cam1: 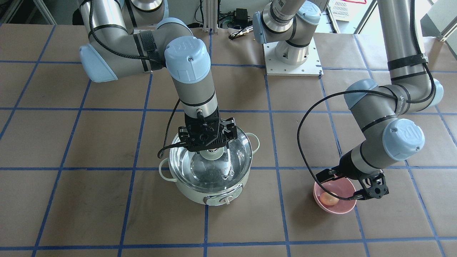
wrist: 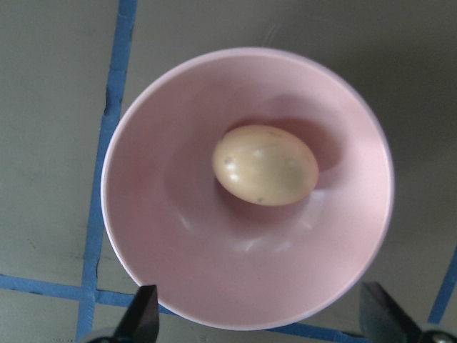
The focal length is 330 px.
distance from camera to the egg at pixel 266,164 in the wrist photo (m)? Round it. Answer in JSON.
{"answer_m": 0.17}

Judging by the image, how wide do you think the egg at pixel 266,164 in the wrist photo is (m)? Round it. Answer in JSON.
{"answer_m": 0.06}

